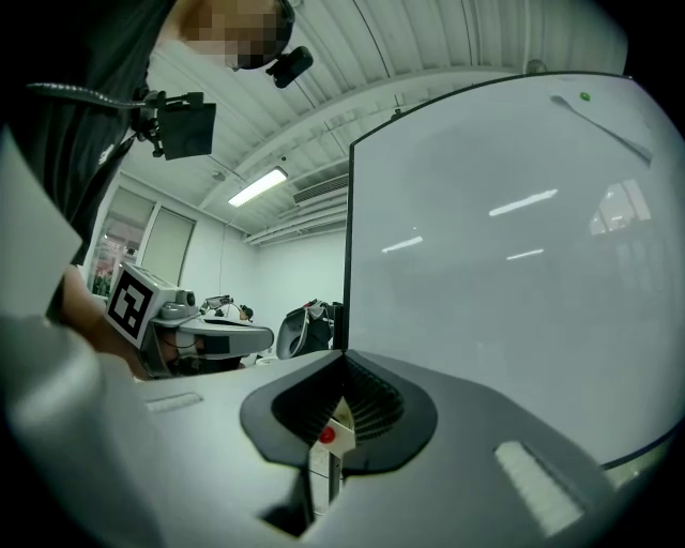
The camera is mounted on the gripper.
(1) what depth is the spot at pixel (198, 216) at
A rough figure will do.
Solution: Roughly 265 centimeters.
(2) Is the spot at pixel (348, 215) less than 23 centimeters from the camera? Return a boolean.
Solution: false
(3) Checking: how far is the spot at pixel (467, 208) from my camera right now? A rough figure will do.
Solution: The depth is 24 centimeters.
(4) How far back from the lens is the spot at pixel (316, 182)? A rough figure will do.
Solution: The depth is 220 centimeters.
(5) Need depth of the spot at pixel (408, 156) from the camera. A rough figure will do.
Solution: Roughly 34 centimeters from the viewpoint.
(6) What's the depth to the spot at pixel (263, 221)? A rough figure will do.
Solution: Looks like 325 centimeters.
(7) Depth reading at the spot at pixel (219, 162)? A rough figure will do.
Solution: Looks like 166 centimeters.
